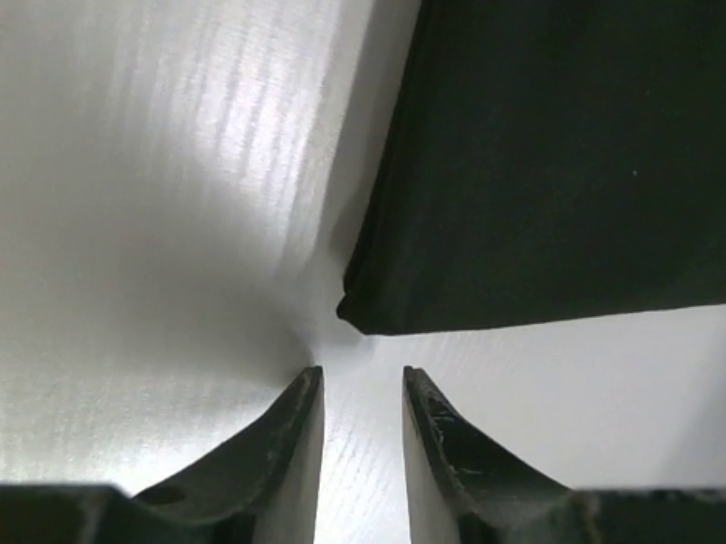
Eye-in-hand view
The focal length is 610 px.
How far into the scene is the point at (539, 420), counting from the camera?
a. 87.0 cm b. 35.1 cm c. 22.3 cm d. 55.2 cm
c.
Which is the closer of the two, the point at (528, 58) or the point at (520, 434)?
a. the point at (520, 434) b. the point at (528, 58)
b.
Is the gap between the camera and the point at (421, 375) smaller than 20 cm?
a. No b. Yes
b.
